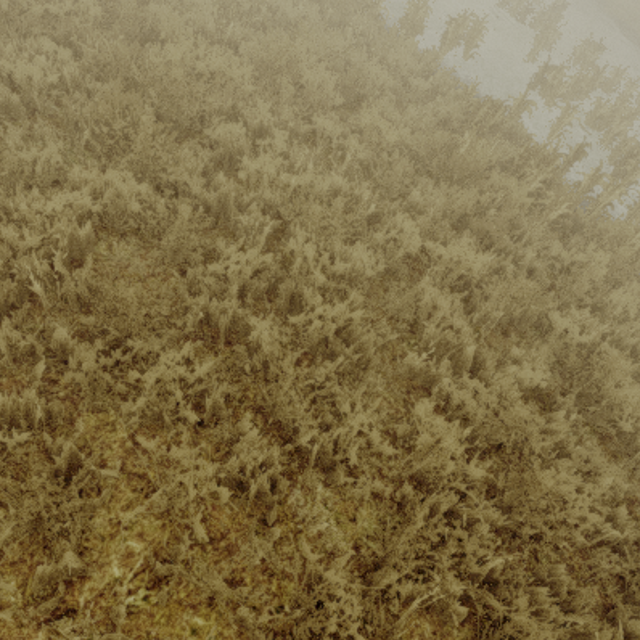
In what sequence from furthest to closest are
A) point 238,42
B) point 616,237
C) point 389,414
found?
point 238,42, point 616,237, point 389,414

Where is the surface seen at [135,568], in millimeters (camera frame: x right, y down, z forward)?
(-1030, 1404, 3012)

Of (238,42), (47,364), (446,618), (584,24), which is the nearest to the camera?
(446,618)

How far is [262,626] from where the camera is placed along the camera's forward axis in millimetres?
3009

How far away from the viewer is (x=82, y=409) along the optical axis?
3332mm

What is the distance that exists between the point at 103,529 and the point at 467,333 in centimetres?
307

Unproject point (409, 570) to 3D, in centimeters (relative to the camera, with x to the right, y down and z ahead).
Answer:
(50, 139, 285)

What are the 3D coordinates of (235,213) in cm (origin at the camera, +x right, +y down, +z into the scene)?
(-76, -99, 479)

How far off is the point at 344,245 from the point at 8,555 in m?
3.69

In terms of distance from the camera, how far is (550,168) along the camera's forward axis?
21.4 feet

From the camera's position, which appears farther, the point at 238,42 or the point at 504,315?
the point at 238,42

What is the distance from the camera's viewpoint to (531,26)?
13042mm

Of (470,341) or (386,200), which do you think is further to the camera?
(386,200)

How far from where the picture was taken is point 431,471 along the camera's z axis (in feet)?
12.2

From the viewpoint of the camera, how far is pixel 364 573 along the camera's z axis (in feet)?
11.0

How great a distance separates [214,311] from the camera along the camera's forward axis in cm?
403

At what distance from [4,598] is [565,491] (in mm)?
3436

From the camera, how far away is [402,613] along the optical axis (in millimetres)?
3266

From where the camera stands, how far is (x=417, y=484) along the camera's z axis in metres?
3.86

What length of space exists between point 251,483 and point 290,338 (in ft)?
3.72

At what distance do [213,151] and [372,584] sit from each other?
14.1ft

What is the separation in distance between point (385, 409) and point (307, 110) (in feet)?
13.4

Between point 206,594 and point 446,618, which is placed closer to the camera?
point 206,594
